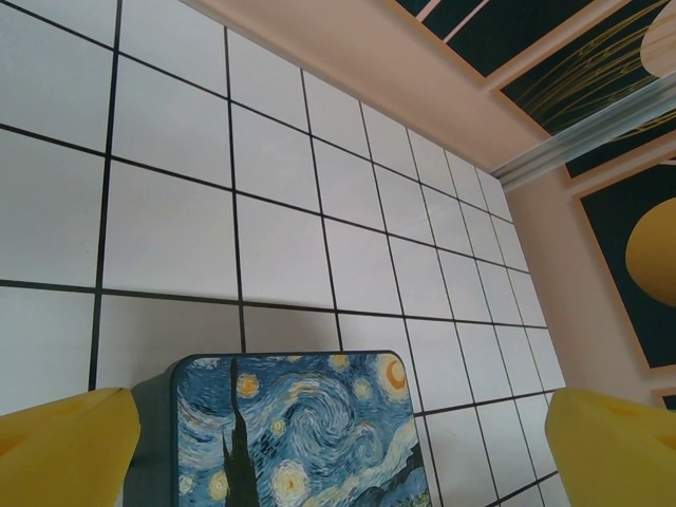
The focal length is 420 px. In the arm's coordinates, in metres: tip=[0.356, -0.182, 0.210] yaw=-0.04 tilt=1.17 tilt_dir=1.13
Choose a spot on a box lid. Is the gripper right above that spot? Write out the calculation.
Box lid: pixel (306, 433)
Spot straight below the gripper: (84, 465)
Gap right in the image: about 0.088 m
Gap up in the image: about 0.018 m
Image right, in the arm's axes = (cos(yaw), sin(yaw)) = (cos(-0.04), sin(-0.04)) = (0.999, -0.040)
Image up, in the arm's axes = (-sin(yaw), cos(yaw)) = (0.040, 0.999)
Move = gap right * image right + gap up * image up = 0.088 * (0.999, -0.040) + 0.018 * (0.040, 0.999) = (0.089, 0.014) m
Goal = tip + move = (0.356, -0.182) + (0.089, 0.014) = (0.445, -0.168) m
Distance to move = sqrt(0.089^2 + 0.014^2) = 0.090 m
Lined up (within 0.02 m)? 0.090 >= 0.02, so no
